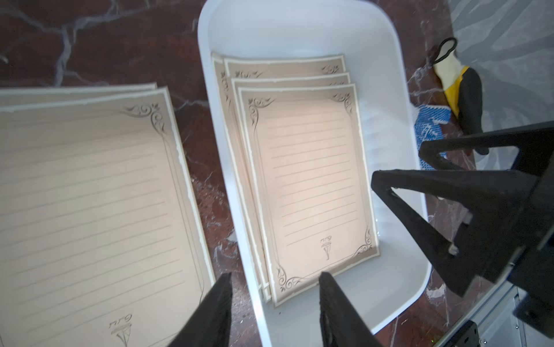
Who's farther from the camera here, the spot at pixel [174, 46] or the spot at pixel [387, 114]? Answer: The spot at pixel [387, 114].
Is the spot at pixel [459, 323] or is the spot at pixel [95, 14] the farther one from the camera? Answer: The spot at pixel [459, 323].
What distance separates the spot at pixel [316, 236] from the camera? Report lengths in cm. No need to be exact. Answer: 27 centimetres.
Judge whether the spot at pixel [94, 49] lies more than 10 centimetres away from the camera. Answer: Yes.
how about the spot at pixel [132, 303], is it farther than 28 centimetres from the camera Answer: No.
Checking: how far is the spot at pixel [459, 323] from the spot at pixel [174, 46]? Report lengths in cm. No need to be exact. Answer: 68 centimetres.
